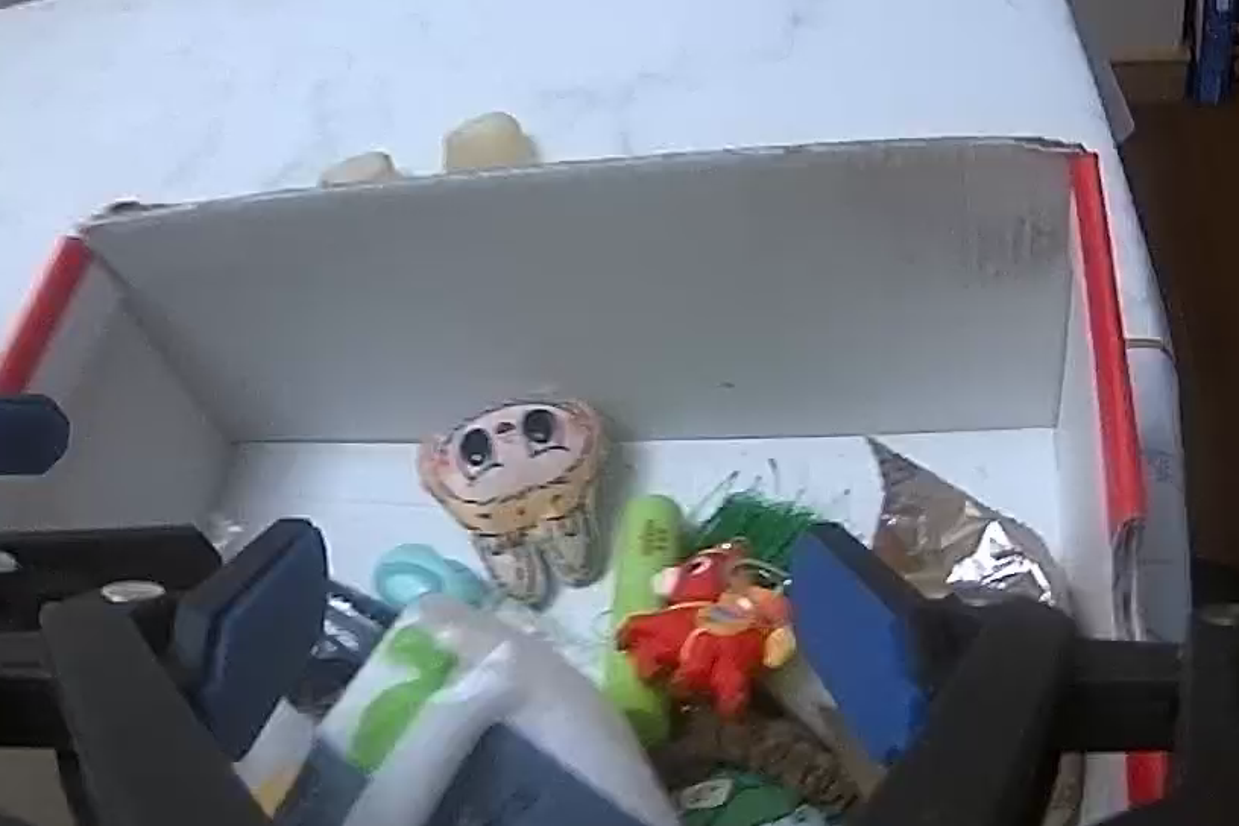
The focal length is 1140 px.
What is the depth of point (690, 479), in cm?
32.5
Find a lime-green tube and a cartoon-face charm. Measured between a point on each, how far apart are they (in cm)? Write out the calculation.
Lime-green tube: pixel (652, 535), depth ≈ 29.3 cm
Cartoon-face charm: pixel (517, 474), depth ≈ 30.6 cm
Difference across the image ≈ 3.9 cm
Depth difference = 30.6 − 29.3 = 1.3 cm
Total distance = √(difference across the image² + depth difference²) = √(3.9² + 1.3²) = 4.1 cm
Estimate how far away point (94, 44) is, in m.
0.633
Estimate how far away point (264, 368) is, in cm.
34.5
